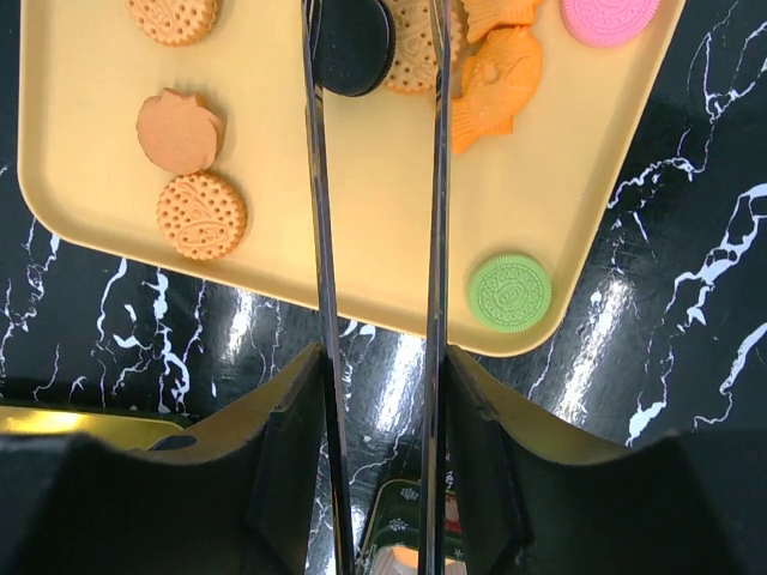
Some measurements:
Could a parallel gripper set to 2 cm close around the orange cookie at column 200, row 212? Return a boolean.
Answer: False
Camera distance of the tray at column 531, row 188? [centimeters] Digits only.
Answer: 24.6
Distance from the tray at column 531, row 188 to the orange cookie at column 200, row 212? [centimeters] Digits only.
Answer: 17.6
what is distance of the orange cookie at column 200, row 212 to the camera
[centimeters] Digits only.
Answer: 25.1
